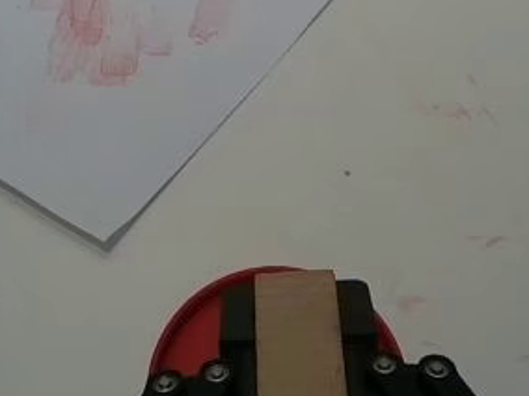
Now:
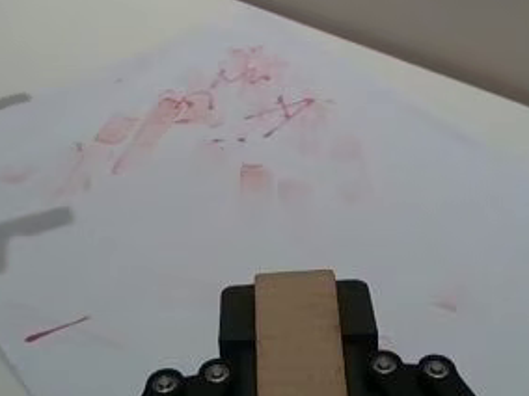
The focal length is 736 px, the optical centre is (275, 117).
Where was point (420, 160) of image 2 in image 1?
out of view
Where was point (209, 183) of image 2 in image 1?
out of view
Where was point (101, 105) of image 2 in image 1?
out of view
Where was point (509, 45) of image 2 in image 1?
out of view
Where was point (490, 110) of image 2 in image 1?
out of view
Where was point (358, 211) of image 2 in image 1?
out of view
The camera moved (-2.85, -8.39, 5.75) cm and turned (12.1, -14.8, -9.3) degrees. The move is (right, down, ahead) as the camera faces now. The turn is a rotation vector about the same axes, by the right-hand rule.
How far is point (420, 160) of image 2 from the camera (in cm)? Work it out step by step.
In image 1: out of view, so can't triangulate
Depth: about 32.7 cm
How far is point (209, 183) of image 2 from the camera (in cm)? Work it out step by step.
In image 1: out of view, so can't triangulate
Depth: about 31.1 cm
